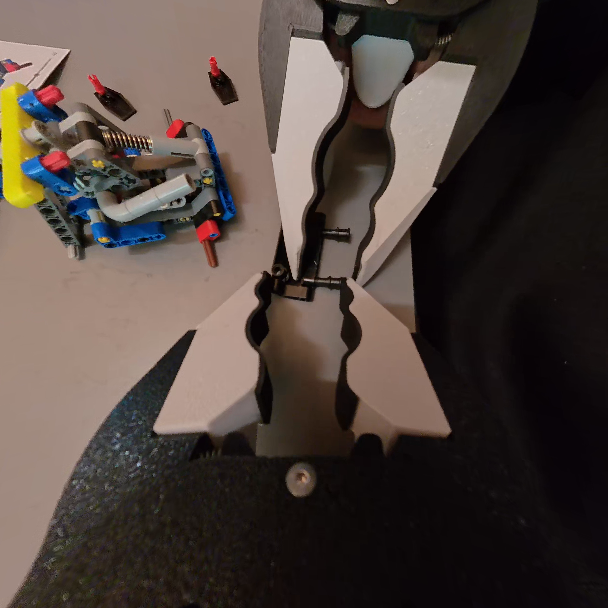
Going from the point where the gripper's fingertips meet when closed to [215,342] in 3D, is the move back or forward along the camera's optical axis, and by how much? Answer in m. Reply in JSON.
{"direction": "back", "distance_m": 0.064}

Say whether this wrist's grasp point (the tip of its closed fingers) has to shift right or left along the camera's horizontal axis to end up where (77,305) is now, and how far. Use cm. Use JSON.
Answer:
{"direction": "left", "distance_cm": 12.8}

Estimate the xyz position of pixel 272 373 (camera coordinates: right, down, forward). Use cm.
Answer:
(-1.7, 3.9, 14.1)

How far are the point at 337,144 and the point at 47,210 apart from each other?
0.172 m

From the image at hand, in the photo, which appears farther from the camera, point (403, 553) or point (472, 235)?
point (472, 235)

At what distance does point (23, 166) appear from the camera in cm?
9.4

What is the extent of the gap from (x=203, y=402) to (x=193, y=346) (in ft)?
0.078

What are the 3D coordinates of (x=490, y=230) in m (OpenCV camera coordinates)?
(0.111, -0.043, 0.151)

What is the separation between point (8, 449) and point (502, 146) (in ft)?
1.061

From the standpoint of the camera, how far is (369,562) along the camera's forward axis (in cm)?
4.0

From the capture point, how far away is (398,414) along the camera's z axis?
0.217 ft

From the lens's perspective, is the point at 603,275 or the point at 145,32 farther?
the point at 145,32

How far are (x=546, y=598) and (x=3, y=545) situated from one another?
0.201m

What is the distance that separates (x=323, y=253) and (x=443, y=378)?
0.342 ft

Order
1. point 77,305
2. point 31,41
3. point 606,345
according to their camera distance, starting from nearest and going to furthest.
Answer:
point 606,345, point 77,305, point 31,41

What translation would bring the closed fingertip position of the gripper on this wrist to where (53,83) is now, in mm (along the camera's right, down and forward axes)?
(-178, -142, 28)

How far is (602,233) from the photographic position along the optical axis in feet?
0.386

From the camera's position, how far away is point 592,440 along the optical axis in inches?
4.46

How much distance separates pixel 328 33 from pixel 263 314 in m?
0.118

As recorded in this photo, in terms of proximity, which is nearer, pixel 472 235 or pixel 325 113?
pixel 325 113

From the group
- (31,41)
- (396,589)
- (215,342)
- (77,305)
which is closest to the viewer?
(396,589)

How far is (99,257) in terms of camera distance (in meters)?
0.152

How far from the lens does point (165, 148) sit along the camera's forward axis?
0.119 meters

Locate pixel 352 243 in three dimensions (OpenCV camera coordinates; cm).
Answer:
(3.1, -3.8, 16.3)

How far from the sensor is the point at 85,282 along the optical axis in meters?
0.148

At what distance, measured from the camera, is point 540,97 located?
0.157 metres

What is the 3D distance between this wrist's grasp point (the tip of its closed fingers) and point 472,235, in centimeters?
10.8
